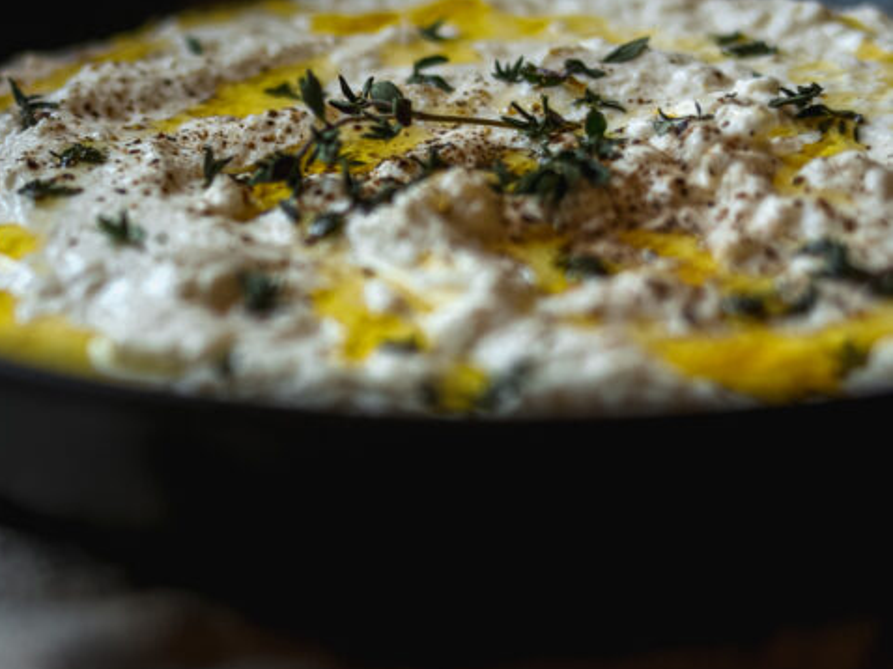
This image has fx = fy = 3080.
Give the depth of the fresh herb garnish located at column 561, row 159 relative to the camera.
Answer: 524 mm
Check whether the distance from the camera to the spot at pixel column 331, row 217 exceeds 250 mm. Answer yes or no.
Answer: yes
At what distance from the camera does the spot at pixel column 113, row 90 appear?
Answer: 568 mm
